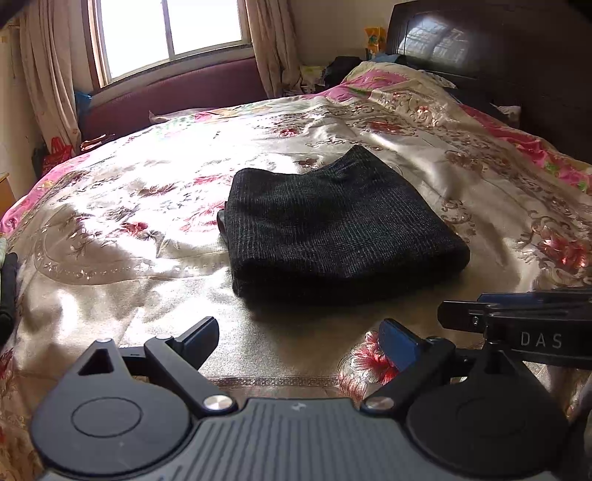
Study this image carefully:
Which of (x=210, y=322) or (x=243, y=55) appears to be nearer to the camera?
(x=210, y=322)

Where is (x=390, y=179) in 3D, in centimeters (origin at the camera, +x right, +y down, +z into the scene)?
(11.3, -9.6, 31.7)

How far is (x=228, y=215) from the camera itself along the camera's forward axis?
26.5 centimetres

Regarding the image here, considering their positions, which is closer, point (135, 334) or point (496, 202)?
point (135, 334)

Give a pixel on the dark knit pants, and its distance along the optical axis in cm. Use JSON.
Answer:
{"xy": [333, 225], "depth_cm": 28.0}

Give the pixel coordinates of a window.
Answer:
[170,33]

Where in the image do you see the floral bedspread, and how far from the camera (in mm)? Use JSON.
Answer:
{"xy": [147, 207], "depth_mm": 415}

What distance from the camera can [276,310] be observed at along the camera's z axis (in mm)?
228

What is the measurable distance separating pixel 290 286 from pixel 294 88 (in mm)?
2248

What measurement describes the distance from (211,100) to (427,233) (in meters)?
2.23

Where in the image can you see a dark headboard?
(499, 55)

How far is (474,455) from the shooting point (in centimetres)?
3.6

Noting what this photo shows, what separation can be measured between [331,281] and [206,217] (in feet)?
0.73

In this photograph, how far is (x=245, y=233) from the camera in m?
0.23

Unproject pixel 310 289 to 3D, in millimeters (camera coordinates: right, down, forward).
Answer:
(9, 25, 222)

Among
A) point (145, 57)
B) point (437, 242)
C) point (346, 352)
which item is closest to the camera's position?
point (346, 352)

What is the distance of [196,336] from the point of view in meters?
0.12

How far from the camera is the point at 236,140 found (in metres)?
0.66

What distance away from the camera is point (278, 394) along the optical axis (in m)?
0.16

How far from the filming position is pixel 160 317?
0.22m

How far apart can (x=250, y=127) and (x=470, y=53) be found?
3.105 feet
